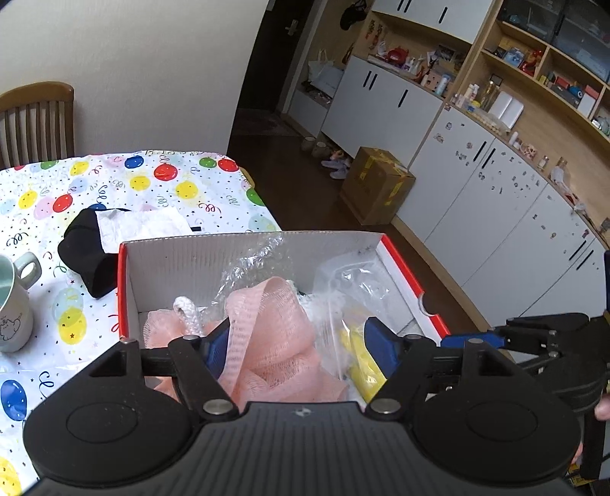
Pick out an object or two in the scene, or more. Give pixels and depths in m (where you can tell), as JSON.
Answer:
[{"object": "red-edged cardboard box", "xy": [244, 251], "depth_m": 0.270}, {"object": "balloon-print cloth", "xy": [153, 191], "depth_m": 0.411}, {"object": "pink mesh bath sponge", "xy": [274, 343]}, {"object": "floor carton", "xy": [377, 187], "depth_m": 1.754}, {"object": "mug", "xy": [11, 301]}]

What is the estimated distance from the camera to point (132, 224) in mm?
334

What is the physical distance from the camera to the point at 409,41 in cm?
184.7

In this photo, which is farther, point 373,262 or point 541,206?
point 541,206

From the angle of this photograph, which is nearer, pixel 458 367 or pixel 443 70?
pixel 458 367

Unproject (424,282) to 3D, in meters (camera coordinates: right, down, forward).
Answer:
(0.783, 0.179, 1.722)

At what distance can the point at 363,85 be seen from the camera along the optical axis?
6.558 ft

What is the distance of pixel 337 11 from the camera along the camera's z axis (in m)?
2.14

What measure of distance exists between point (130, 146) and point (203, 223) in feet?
3.21

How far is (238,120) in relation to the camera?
2.56 m

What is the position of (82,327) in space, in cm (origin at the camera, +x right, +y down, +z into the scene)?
(-23.9, 8.0, 23.5)

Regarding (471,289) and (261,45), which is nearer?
(471,289)

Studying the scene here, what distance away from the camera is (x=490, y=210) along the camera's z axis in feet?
4.65

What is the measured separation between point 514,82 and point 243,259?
7.090 ft

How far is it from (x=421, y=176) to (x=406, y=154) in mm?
204

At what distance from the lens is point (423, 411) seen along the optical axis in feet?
0.18

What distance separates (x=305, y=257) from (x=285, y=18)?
9.956ft

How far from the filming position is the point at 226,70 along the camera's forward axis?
3.318 feet
